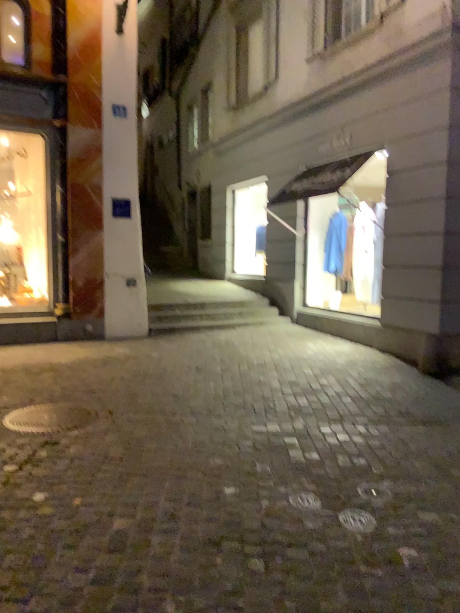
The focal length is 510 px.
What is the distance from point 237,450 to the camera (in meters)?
3.29

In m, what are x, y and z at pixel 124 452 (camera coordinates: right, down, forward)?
(-0.66, 0.97, 3.23)

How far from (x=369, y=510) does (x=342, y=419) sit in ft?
4.61

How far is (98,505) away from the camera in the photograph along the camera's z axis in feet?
8.43

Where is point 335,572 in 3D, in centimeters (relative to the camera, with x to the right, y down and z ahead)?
(44, 112, 209)

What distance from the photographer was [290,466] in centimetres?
306

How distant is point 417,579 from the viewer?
205cm

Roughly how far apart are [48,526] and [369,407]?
278 centimetres

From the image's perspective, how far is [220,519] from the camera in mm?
2467

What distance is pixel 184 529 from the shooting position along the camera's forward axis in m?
2.38

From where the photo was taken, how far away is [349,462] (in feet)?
10.3

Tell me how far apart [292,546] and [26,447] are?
1.90m

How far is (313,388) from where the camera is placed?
4.83 meters

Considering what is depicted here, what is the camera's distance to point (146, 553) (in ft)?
7.20

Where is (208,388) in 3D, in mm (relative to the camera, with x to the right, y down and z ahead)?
(-192, 823, 4750)

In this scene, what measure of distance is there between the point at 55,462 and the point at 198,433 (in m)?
0.98
